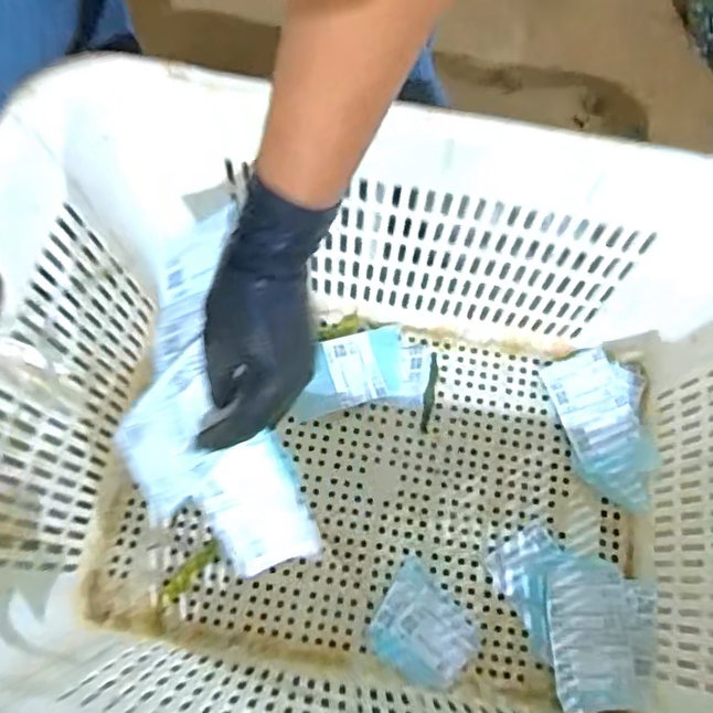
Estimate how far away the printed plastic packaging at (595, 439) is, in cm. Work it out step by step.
Edge pixels: (581, 350), (641, 511)
Real size ≈ 17.5 cm
Size in the image = √((641 − 581)² + (511 − 350)²) = 172 px
Focal length ≈ 690 px
Depth = focal length × real size / size in the image = 690 × 17.5 / 172 = 70.2 cm
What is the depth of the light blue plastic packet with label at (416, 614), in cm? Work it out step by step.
Edge pixels: (384, 595), (467, 663)
Real size ≈ 10.0 cm
Size in the image = √((467 − 384)² + (663 − 595)²) = 107 px
Depth = focal length × real size / size in the image = 690 × 10.0 / 107 = 64.5 cm
